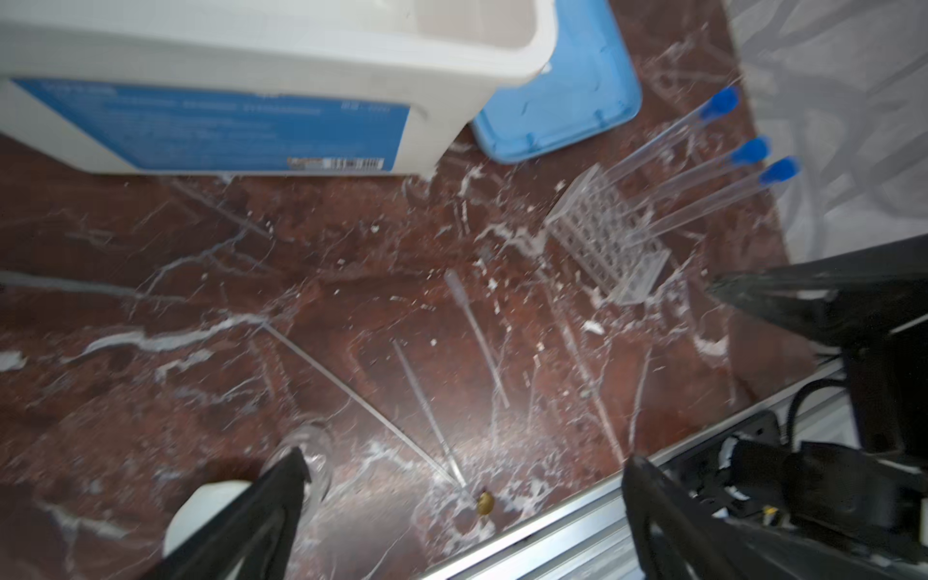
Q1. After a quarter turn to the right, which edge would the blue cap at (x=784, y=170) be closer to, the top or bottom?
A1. bottom

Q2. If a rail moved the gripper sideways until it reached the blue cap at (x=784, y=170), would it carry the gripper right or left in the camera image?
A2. right

